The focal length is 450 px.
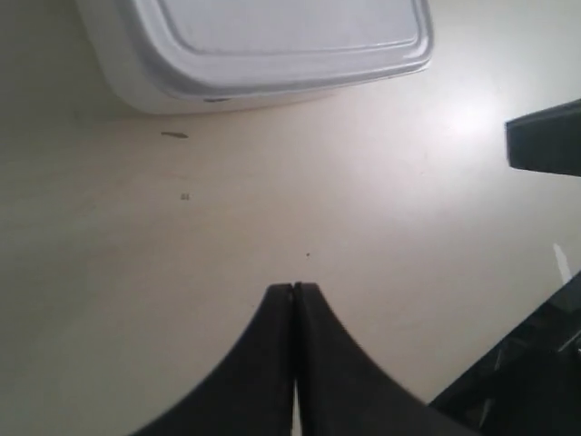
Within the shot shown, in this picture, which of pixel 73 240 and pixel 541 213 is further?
pixel 541 213

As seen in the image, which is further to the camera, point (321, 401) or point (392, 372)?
point (392, 372)

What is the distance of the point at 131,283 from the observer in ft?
0.677

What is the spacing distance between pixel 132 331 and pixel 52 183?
0.245ft

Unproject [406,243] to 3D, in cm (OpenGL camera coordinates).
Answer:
(8.5, -3.3, -32.4)

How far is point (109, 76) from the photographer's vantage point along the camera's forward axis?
8.25 inches

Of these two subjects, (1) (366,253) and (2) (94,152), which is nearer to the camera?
(2) (94,152)

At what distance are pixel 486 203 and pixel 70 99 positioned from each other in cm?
33.5

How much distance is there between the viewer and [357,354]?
0.082m

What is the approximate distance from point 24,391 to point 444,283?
0.915ft

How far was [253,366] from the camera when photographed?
0.254ft

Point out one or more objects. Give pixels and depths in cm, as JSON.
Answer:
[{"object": "container", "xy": [272, 45], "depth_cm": 19.4}]

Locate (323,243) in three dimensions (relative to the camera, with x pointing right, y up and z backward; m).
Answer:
(0.022, -0.029, -0.278)

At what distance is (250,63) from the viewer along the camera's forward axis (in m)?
0.184

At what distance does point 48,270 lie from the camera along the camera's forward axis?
0.615 ft

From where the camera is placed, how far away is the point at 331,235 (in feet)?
0.927

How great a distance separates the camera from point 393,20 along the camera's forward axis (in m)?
0.251
